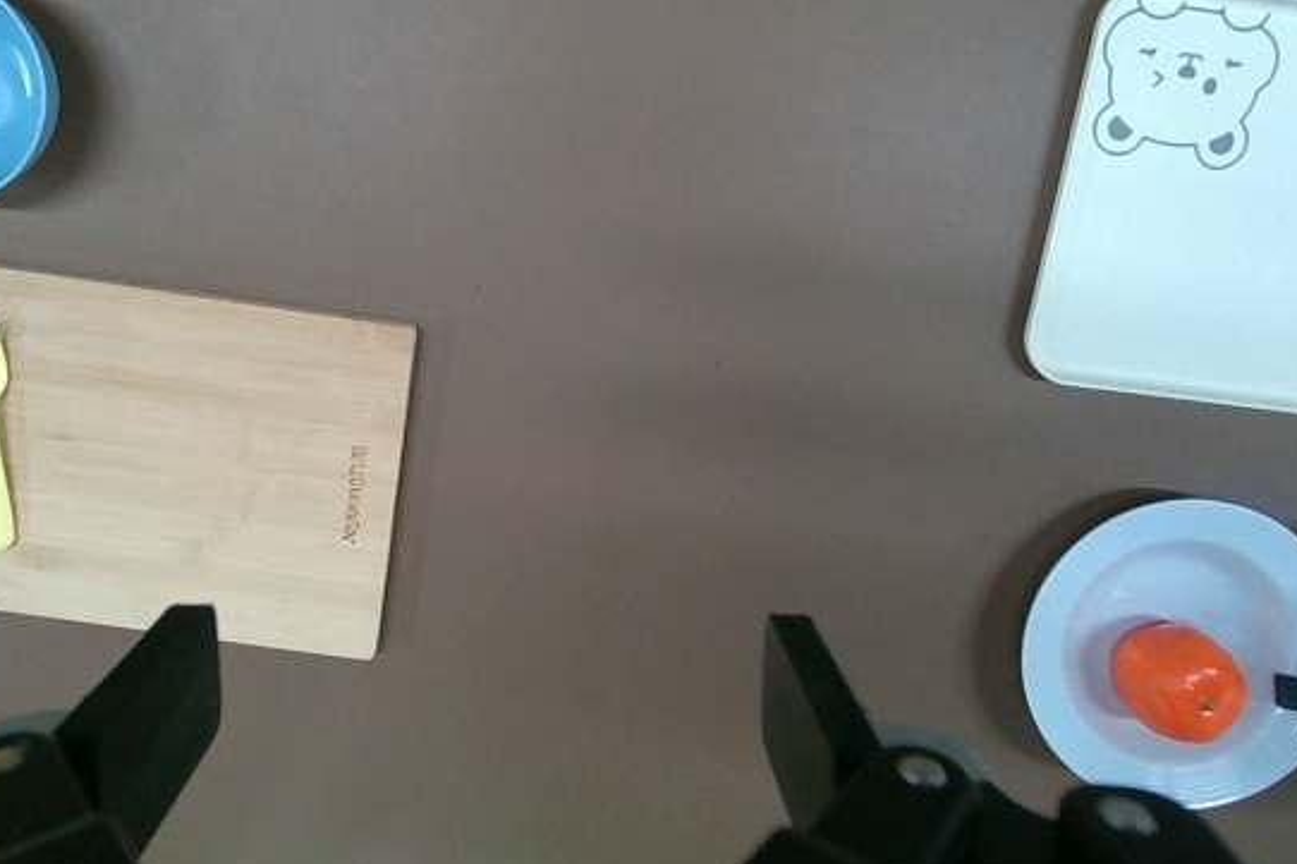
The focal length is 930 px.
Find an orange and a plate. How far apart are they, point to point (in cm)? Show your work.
Orange: pixel (1178, 680), depth: about 62.5 cm
Plate: pixel (1209, 566), depth: about 64.8 cm
Gap in the image plane: about 8.1 cm
Depth gap = 64.8 - 62.5 = 2.3 cm
Total distance = sqrt(gap in the image plane^2 + depth gap^2) = sqrt(8.1^2 + 2.3^2) = 8.4 cm
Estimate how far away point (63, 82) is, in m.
0.578
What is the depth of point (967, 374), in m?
0.629
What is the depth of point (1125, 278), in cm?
61.6
